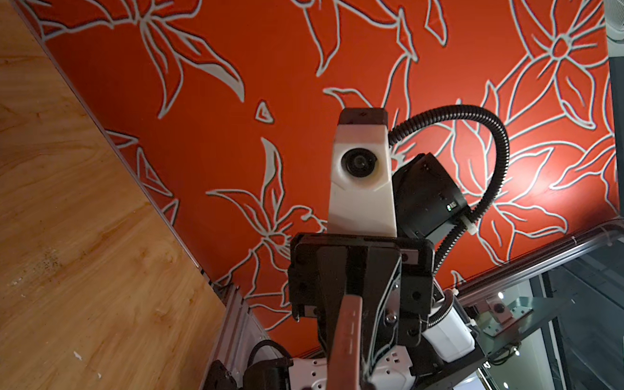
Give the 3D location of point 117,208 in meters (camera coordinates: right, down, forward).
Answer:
(-0.307, 0.023, 0.529)

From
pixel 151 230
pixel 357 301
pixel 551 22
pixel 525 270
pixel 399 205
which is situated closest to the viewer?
pixel 357 301

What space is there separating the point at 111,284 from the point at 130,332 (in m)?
0.067

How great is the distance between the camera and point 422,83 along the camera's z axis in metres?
0.646

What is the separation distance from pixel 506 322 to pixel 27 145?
973 millimetres

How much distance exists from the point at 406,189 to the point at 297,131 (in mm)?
421

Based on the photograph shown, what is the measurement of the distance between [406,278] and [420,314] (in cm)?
2.6

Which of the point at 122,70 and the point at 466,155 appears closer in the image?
the point at 122,70

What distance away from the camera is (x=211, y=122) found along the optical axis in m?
0.663

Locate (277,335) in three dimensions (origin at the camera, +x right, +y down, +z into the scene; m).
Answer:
(-0.089, 0.350, 0.830)

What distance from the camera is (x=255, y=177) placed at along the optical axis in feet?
2.294

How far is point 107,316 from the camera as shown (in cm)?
41.8

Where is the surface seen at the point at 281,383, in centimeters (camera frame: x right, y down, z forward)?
(-4.3, 25.8, 45.5)

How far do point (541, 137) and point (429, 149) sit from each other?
0.815 ft

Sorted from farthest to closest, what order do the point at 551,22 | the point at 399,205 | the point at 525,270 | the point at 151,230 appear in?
the point at 525,270, the point at 551,22, the point at 151,230, the point at 399,205

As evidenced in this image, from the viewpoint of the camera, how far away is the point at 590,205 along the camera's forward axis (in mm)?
736

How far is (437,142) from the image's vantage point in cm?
68.2

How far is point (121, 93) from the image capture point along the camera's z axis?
2.112 ft

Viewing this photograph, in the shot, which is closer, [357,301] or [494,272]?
[357,301]

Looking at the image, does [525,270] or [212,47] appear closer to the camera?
[212,47]

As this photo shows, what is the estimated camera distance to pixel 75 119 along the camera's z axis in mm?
535

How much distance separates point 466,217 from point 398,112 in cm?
42.5

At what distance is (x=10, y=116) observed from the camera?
0.430 m
